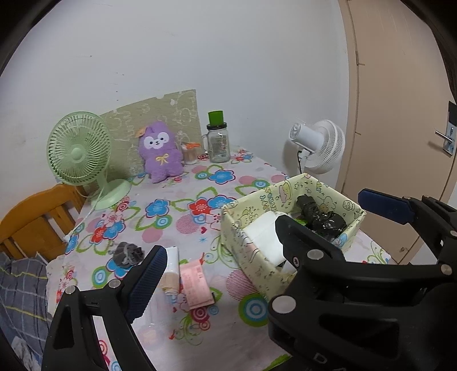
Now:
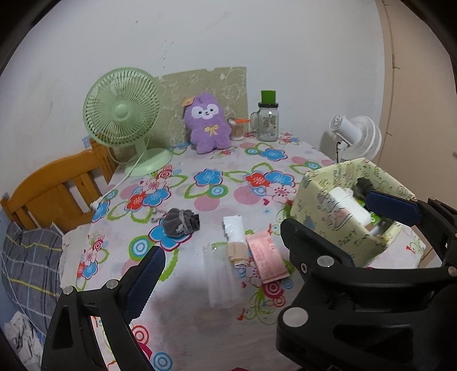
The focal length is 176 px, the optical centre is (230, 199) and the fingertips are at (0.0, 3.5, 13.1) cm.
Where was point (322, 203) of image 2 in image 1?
[235, 237]
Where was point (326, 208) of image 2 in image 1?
[238, 241]
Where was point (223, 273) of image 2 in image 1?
[157, 299]
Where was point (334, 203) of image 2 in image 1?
[242, 238]
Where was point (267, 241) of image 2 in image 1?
[197, 270]
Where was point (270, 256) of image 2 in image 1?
[197, 284]
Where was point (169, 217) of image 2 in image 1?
[117, 250]
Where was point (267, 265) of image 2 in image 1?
[194, 293]
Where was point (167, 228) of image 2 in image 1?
[116, 261]
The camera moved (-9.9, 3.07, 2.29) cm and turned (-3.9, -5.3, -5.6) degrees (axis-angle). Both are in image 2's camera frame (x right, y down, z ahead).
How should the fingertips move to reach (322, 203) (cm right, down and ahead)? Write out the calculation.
Same point in image 1: (235, 237)
Lens distortion: too large to triangulate
Depth by eye ≈ 21.5 cm
Right of the camera ≈ 12.4 cm
Down from the camera ≈ 0.6 cm
From the fingertips = (right, down, depth) - fingertips = (12.4, 0.6, 21.5) - (0.0, 3.5, 13.1) = (12.4, -2.9, 8.4) cm
Between the fingers? no
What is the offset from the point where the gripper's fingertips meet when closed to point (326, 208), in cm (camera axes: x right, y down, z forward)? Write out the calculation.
Same point in image 1: (238, 241)
Lens distortion: too large to triangulate
Depth by eye ≈ 20.9 cm
Right of the camera ≈ 12.7 cm
Down from the camera ≈ 1.2 cm
From the fingertips = (right, down, depth) - fingertips = (12.7, 1.2, 20.9) - (0.0, 3.5, 13.1) = (12.7, -2.3, 7.8) cm
Between the fingers? no
